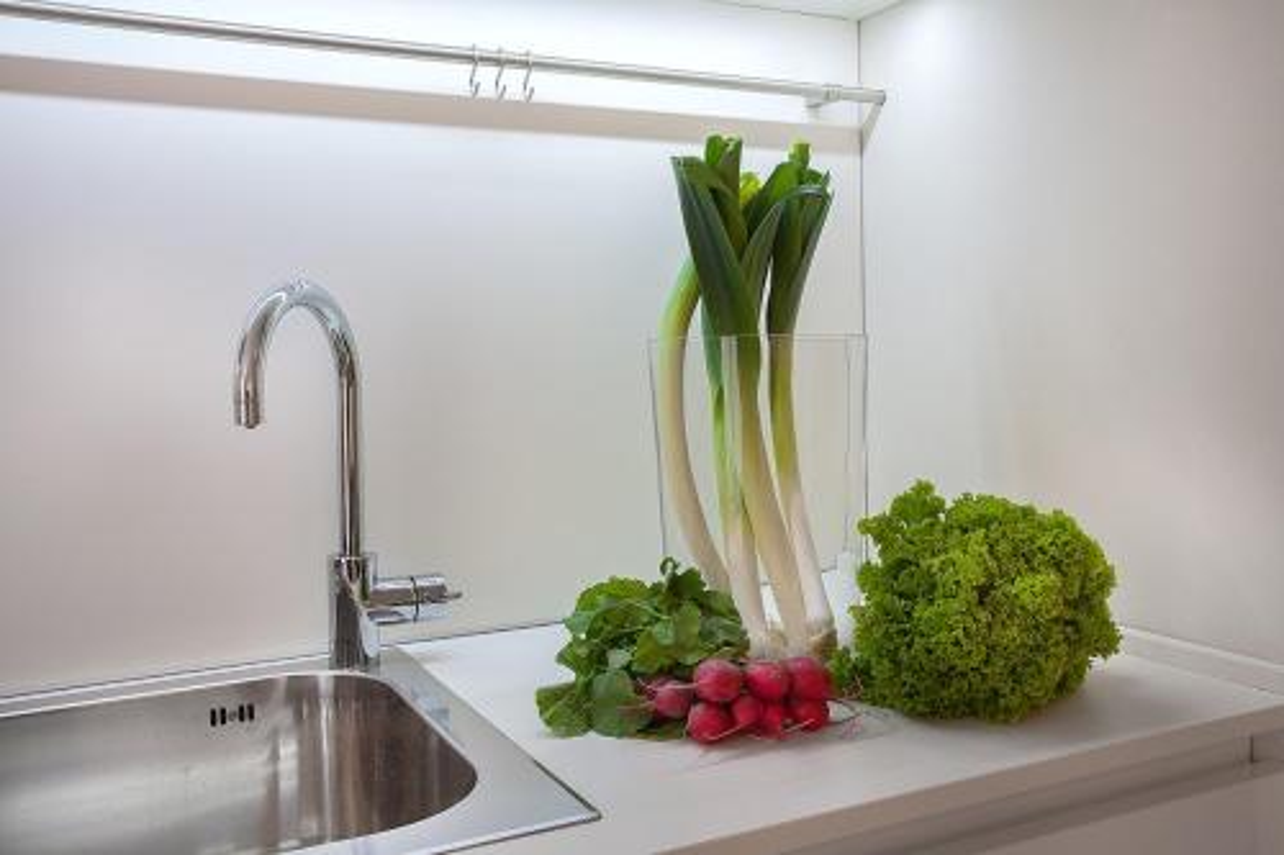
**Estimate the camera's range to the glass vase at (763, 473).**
1.53 meters.

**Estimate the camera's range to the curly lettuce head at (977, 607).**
1.37 meters.

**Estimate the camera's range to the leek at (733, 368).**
1.52 meters.

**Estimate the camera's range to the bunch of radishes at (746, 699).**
1.36 meters.

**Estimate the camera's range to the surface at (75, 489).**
1.54 meters.

